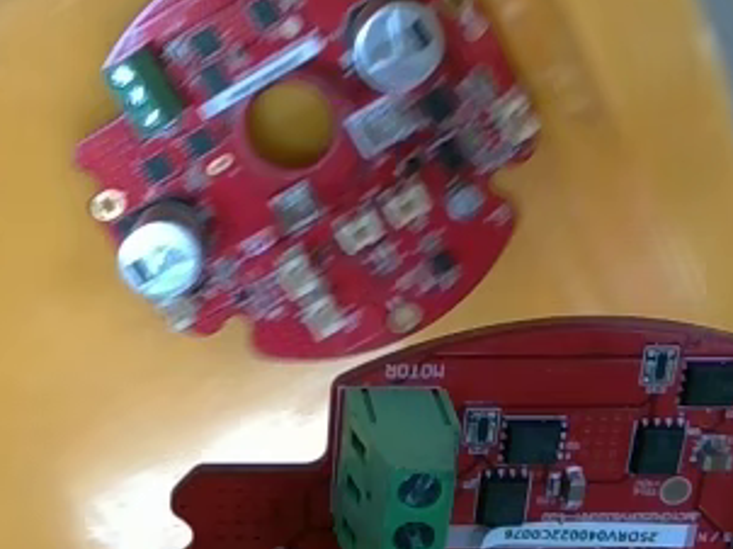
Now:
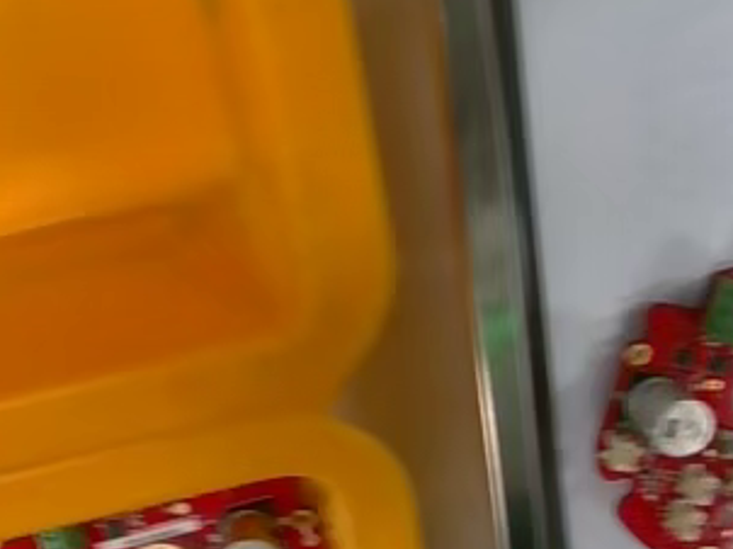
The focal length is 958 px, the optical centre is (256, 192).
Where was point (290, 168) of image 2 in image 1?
out of view
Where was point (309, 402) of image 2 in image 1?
out of view
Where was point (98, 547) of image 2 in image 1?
[201, 112]
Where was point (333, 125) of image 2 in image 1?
out of view
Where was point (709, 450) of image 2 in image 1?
out of view
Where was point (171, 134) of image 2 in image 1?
out of view
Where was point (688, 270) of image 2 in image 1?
out of view
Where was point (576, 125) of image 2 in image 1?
out of view
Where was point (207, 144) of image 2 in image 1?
out of view
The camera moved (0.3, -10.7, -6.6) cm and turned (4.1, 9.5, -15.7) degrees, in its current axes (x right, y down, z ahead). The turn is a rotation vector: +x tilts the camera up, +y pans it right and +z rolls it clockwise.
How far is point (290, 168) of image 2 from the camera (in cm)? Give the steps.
Match in image 1: out of view, so can't triangulate
Depth ≈ 16.0 cm
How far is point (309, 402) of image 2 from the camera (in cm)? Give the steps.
Match in image 1: out of view, so can't triangulate
Depth ≈ 18.0 cm
